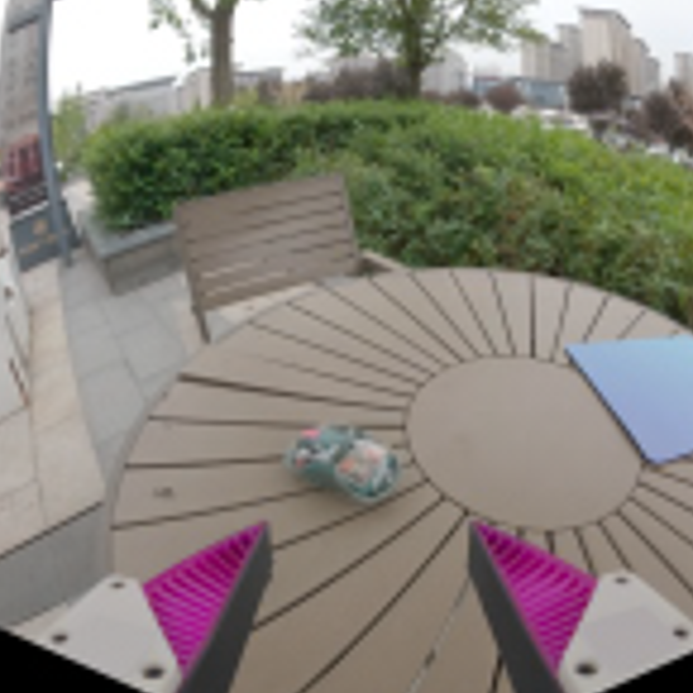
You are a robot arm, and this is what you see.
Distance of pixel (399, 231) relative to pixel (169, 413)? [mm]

They're about 2209 millimeters apart.

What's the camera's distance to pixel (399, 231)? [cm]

I'd say 243.8 centimeters.

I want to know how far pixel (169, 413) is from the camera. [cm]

Somewhere near 42.7 centimeters.

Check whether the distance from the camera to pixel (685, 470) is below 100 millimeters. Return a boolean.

False

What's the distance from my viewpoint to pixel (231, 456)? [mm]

Maybe 369 millimeters.

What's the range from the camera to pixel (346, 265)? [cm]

I'd estimate 115.3 centimeters.

